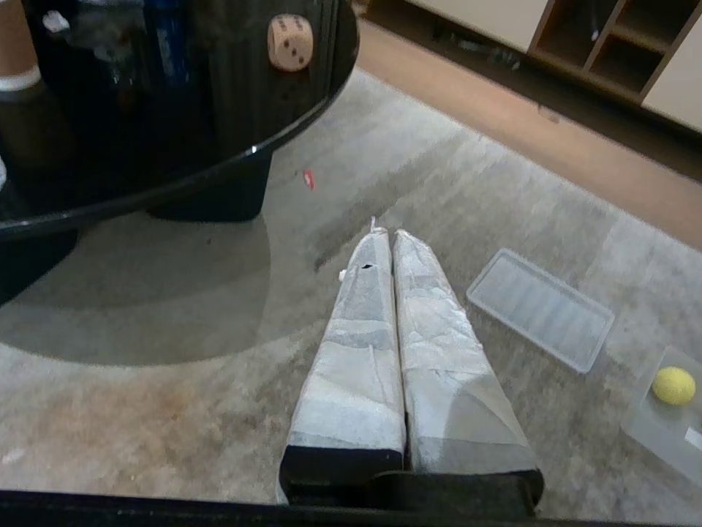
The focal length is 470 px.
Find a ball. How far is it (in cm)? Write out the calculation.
Location: (674, 383)
Edges: (667, 403), (682, 368)
Span in pixels = sqrt((682 - 667)^2 + (403 - 368)^2) = 38 px
Physical span ≈ 6.9 cm
Depth = focal length * physical span / span in pixels = 470 * 6.9 / 38 = 85.3 cm
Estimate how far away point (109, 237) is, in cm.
94.8
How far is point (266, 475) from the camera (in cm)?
70.2
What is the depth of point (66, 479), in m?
0.666
